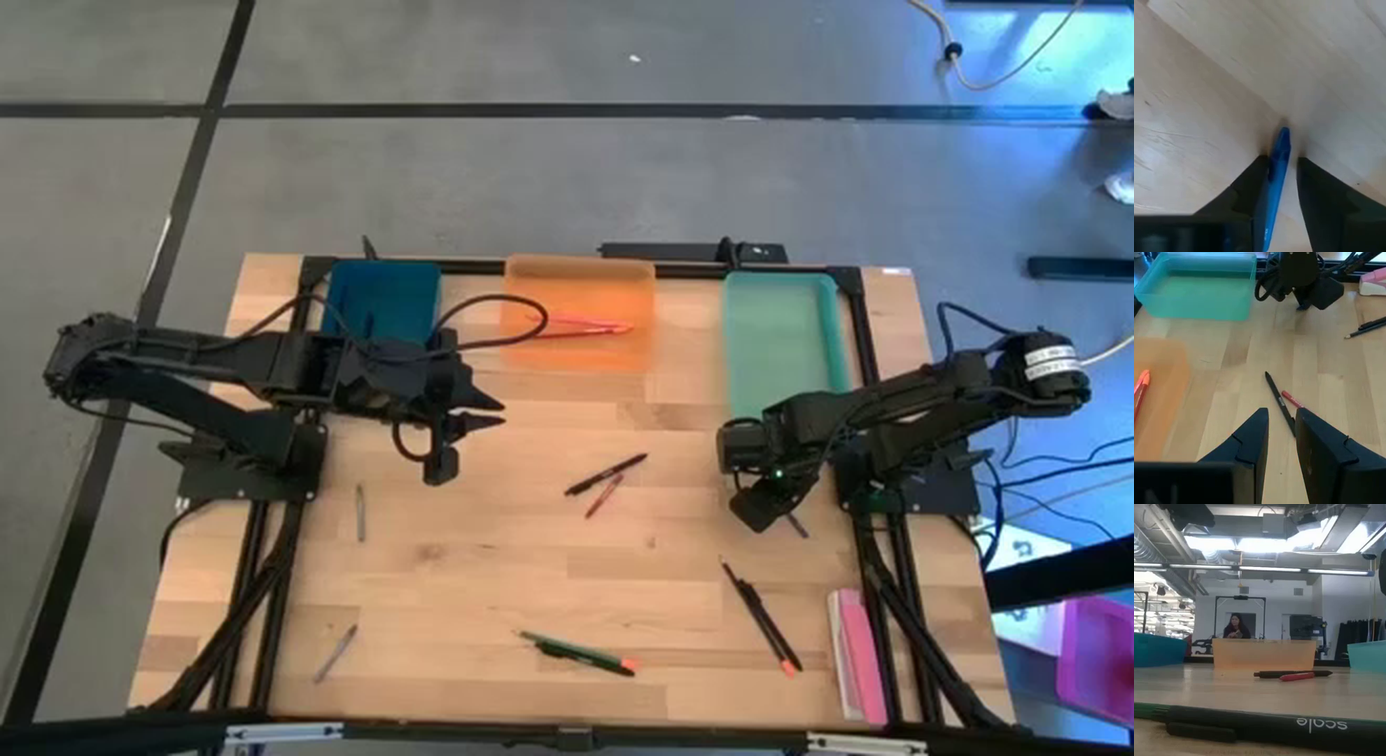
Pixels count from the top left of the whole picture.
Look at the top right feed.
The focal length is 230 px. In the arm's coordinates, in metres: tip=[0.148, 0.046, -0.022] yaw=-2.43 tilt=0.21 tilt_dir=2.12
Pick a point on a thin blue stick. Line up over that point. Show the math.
Thin blue stick: at (1278, 168)
Going straight down, the gripper lands at: (1286, 162)
Offset right in the picture: about -0.003 m
Offset up in the picture: about 0.007 m, ignoring height (the point only appears below the landing spot because of the viewpoint)
Picture right, in the arm's axes = (cos(yaw), sin(yaw)) = (cos(-2.43), sin(-2.43)) = (-0.757, -0.653)
Picture up, in the arm's axes = (-sin(yaw), cos(yaw)) = (0.653, -0.757)
Move = offset right * picture right + offset up * picture up = -0.003 * (-0.757, -0.653) + 0.007 * (0.653, -0.757) = (0.007, -0.003) m
Goal = tip + move = (0.148, 0.046) + (0.007, -0.003) = (0.155, 0.043) m
Distance to move = sqrt(0.007^2 + (-0.003)^2) = 0.008 m
Lined up to begin with (within 0.02 m)? 0.008 < 0.02, so yes
